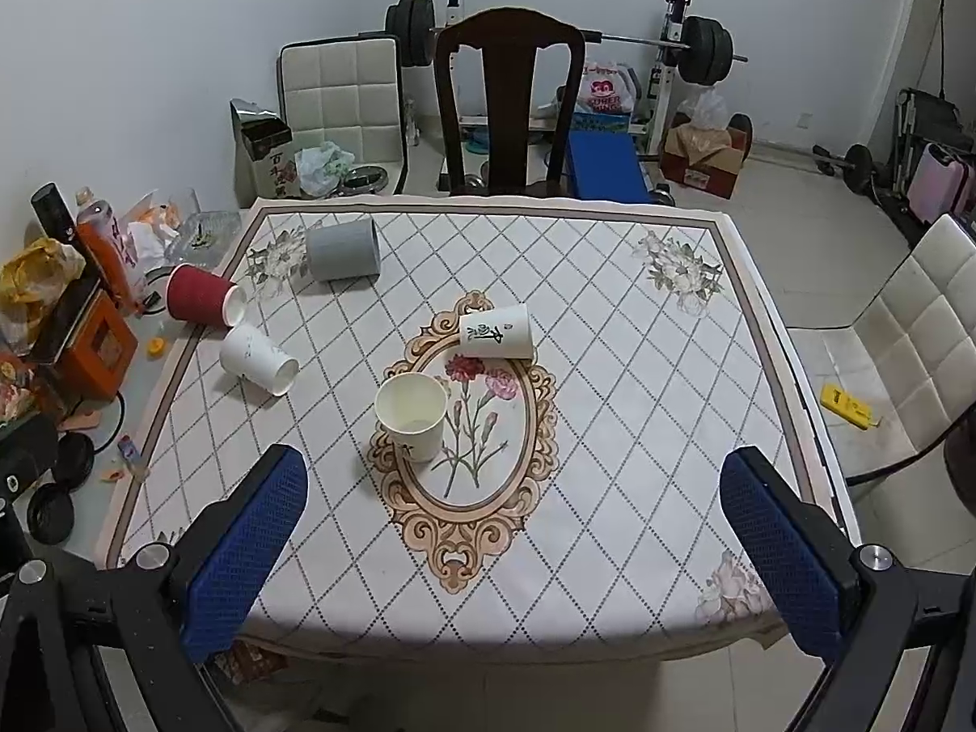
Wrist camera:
**versus the white paper cup located at <411, 415>, is the dark wooden chair located at <509, 106> farther or closer in camera depth?**
farther

**one word, left or right: which side of the white chair located at <937, 340> is the white paper cup located at <411, 415> on in the picture?**
left

**Is the white paper cup located at <411, 415> narrow enough for a 10 centimeters grip?**
yes

**Thinking about the white paper cup located at <411, 415>, would the white chair located at <937, 340> need to go farther away from the camera or closer to the camera to end up in the same spot?**
closer

**In comparison with the dark wooden chair located at <509, 106>, is the white chair located at <937, 340> positioned left or right in the photo?**
right

**in the picture, is the white paper cup located at <411, 415> down or up relative to the dark wooden chair located at <509, 106>?**
down

**To put the dark wooden chair located at <509, 106> at the white chair located at <937, 340>, which way in the frame must it move? Answer with up or down.**
down

